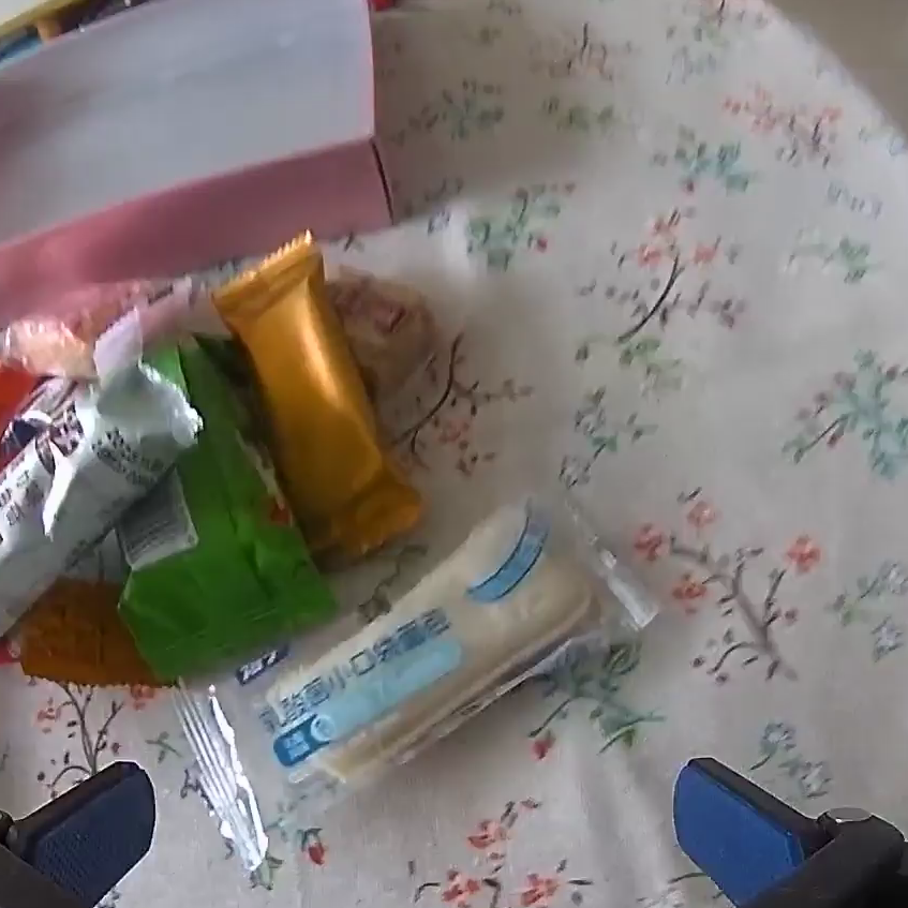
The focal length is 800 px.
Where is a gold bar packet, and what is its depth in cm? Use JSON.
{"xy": [346, 490], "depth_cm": 23.2}
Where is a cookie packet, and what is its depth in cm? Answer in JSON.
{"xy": [328, 713], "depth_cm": 19.9}
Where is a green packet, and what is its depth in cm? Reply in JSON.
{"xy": [221, 582], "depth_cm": 20.6}
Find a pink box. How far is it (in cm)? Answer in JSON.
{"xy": [203, 128], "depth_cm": 34.9}
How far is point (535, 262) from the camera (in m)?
0.271
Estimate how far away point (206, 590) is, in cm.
20.6
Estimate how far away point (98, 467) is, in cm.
18.7
